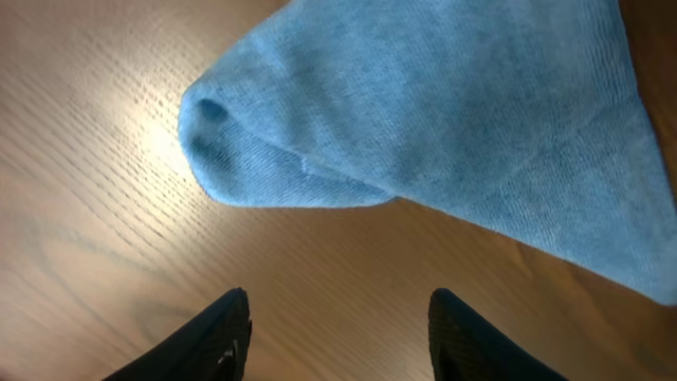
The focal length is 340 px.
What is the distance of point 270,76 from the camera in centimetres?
16.3

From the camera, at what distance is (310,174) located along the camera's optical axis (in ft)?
0.645

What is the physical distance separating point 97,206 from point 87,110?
0.062 metres

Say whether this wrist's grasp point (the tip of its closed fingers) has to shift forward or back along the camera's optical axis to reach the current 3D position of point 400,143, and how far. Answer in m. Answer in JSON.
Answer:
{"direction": "forward", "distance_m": 0.084}

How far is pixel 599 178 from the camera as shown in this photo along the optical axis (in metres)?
0.189

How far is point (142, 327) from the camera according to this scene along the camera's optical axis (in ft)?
0.849

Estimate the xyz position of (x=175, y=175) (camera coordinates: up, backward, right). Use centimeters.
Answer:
(0.8, -20.7, -9.7)

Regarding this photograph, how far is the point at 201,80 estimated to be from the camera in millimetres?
167

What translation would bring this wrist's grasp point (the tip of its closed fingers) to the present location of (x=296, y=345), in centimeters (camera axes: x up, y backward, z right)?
(-8.4, -16.5, -2.9)

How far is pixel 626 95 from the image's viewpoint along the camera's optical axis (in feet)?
0.574

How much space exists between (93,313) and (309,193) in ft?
0.645

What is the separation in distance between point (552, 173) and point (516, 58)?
67mm

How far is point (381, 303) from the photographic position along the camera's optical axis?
0.240m

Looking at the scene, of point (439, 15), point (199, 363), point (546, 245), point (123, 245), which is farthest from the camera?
point (123, 245)

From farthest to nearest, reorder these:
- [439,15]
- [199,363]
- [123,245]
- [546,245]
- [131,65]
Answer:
[123,245], [546,245], [131,65], [439,15], [199,363]

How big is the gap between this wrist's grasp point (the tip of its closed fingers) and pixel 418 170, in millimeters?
110

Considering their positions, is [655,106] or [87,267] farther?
[87,267]

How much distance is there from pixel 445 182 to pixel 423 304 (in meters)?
0.099

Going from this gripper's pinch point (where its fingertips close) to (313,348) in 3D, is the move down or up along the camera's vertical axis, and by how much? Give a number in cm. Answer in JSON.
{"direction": "down", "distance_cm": 8.7}

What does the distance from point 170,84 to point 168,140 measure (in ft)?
0.106

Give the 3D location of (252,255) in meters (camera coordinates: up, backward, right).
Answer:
(-0.044, -0.228, -0.055)

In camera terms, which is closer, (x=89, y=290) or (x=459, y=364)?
(x=459, y=364)

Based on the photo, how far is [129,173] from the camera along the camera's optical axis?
20.8 centimetres

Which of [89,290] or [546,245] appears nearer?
[546,245]

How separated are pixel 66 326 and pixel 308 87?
10.45 inches

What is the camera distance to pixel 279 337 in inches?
10.10

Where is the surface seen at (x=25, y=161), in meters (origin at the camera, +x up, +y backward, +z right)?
(0.017, -0.207, -0.189)
